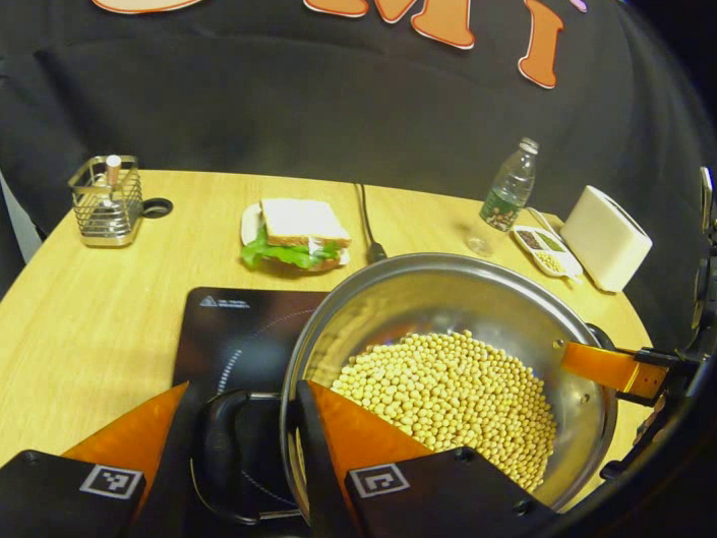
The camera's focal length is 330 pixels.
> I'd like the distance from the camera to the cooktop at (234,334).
233 mm
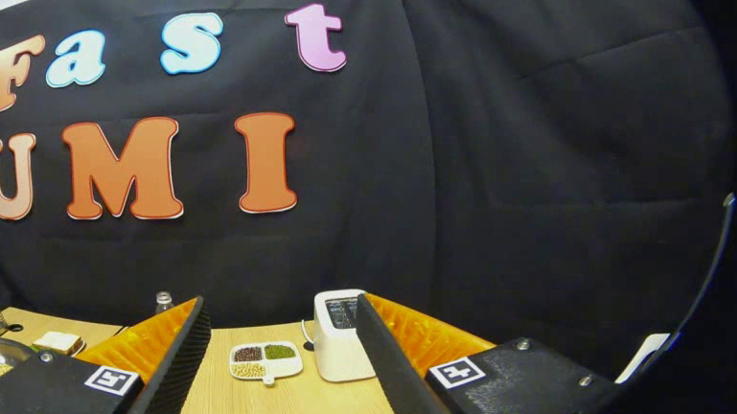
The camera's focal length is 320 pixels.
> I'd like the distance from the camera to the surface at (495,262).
852 mm
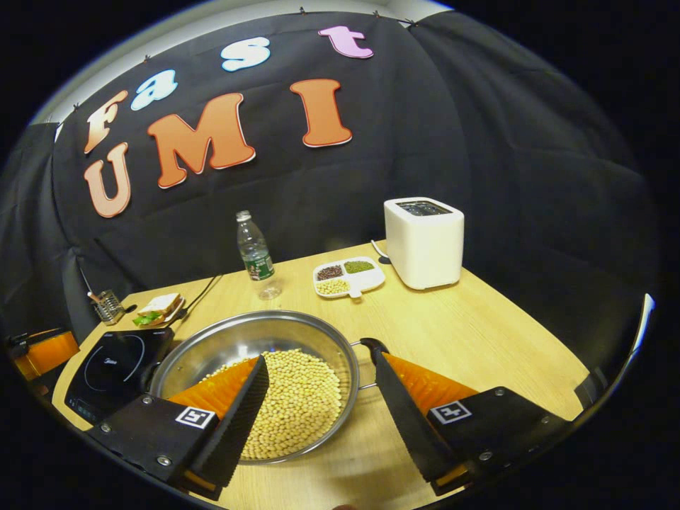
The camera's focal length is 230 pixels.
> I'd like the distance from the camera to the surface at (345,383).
228 mm
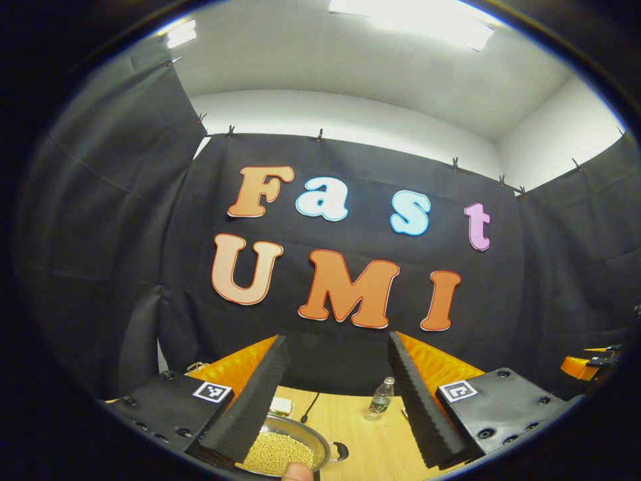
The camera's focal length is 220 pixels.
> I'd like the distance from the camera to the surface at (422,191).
942 mm
